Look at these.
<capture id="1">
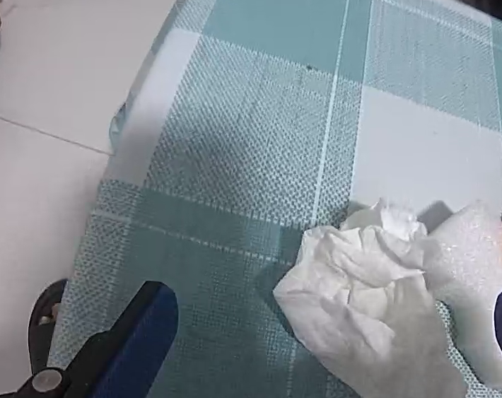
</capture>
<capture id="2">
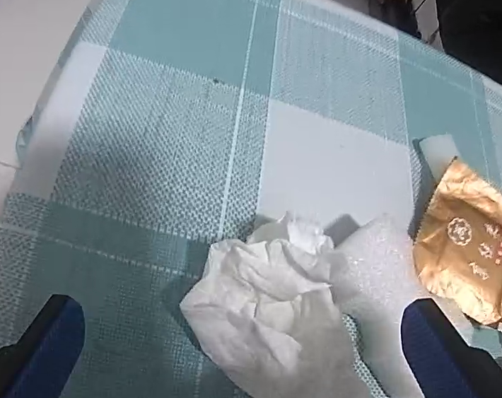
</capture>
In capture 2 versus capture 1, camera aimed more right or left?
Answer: right
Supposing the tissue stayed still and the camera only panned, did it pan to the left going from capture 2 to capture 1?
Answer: yes
